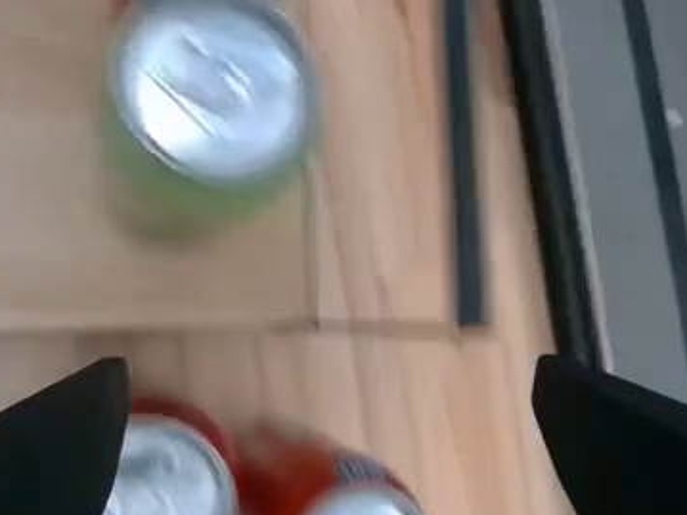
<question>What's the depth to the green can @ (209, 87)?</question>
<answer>162 mm</answer>
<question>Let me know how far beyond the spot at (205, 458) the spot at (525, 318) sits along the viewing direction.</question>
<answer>194 mm</answer>
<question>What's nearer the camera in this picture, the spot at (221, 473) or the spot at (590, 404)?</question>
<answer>The spot at (590, 404)</answer>
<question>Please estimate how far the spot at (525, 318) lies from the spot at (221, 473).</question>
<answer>246 mm</answer>
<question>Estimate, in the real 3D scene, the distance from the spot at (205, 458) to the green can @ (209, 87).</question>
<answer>115 mm</answer>
